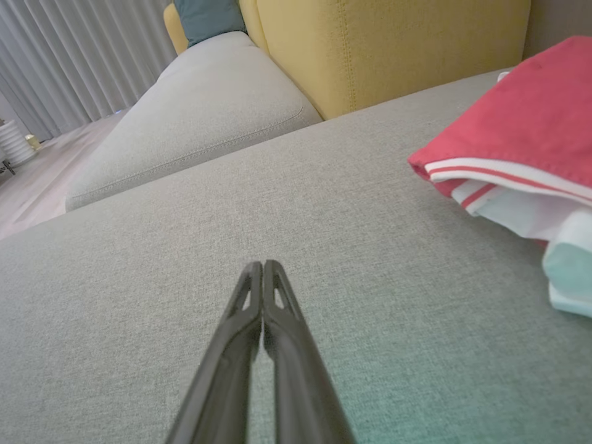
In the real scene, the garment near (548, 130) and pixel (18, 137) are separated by 376 cm, point to point.
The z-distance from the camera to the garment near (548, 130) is 16 cm.
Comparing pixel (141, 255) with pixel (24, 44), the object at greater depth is pixel (24, 44).
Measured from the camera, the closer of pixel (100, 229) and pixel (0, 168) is pixel (100, 229).
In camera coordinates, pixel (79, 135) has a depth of 293 cm.
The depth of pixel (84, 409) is 14 cm.
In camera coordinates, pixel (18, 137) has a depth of 261 cm.
